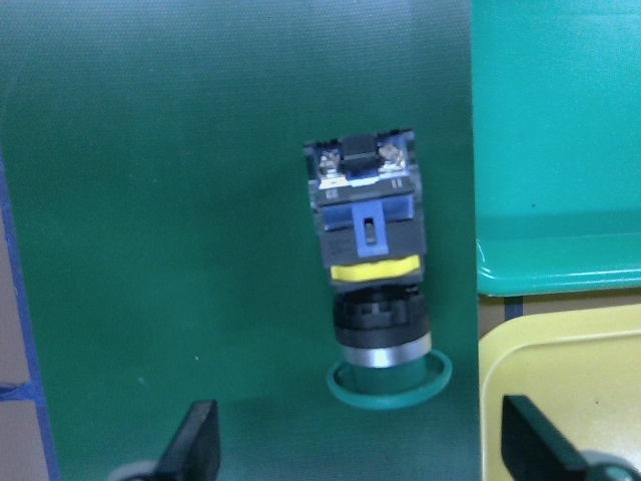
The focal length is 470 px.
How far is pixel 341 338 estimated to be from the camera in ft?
0.450

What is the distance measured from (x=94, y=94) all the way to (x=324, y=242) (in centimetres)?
8.6

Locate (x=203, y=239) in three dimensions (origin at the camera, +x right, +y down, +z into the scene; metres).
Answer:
(-0.039, 0.000, 0.154)

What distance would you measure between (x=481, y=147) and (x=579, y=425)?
159 mm

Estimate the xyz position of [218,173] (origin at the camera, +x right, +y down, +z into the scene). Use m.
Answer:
(-0.034, -0.022, 0.151)

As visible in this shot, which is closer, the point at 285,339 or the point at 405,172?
the point at 405,172

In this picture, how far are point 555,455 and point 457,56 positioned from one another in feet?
0.387

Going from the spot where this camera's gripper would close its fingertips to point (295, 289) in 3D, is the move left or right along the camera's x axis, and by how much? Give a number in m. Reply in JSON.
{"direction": "left", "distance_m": 0.021}

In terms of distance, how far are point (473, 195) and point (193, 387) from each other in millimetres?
116

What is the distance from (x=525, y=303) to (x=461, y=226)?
0.105m

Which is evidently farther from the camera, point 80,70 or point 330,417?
point 330,417

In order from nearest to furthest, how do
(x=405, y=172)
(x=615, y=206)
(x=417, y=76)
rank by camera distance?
(x=405, y=172) → (x=417, y=76) → (x=615, y=206)

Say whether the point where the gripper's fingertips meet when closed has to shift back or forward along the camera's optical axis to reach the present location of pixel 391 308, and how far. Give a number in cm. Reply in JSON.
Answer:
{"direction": "back", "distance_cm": 3.0}

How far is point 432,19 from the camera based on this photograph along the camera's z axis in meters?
0.148

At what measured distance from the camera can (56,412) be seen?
0.159 meters

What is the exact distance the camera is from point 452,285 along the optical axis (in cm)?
16.1

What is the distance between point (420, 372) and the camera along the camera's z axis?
14.4cm

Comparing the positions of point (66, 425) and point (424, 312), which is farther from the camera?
point (66, 425)

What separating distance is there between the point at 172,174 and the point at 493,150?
15.1cm

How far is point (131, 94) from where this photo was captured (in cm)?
14.6

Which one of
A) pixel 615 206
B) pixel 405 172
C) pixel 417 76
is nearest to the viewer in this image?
pixel 405 172

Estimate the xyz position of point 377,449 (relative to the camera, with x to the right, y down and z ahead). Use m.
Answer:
(0.020, 0.076, 0.170)

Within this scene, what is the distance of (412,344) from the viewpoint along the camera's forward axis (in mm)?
132

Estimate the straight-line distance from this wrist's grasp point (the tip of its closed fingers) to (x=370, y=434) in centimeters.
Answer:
1.6

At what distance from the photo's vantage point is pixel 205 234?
0.504 feet

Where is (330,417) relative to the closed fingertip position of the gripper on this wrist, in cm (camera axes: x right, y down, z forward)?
(-0.9, 0.6, 0.6)

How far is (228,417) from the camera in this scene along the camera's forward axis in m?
0.164
